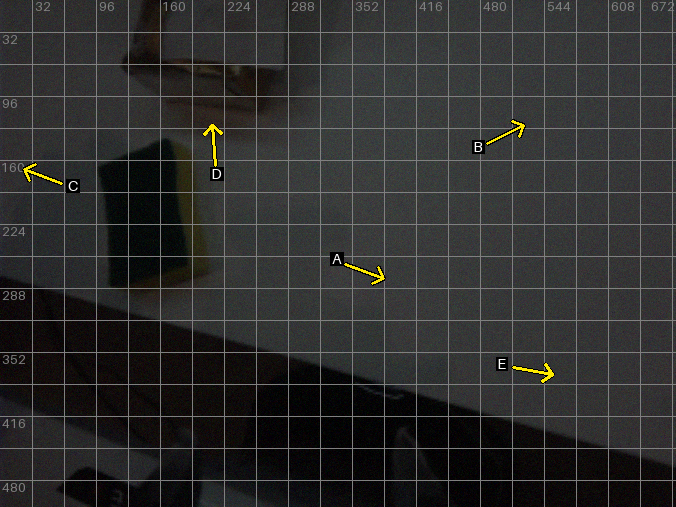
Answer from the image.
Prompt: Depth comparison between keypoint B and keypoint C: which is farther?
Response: keypoint C

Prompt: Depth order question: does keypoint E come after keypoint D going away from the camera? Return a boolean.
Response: false

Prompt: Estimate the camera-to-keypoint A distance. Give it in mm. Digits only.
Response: 322

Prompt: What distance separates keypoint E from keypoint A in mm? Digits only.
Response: 116

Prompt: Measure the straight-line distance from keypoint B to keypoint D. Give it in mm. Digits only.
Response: 238

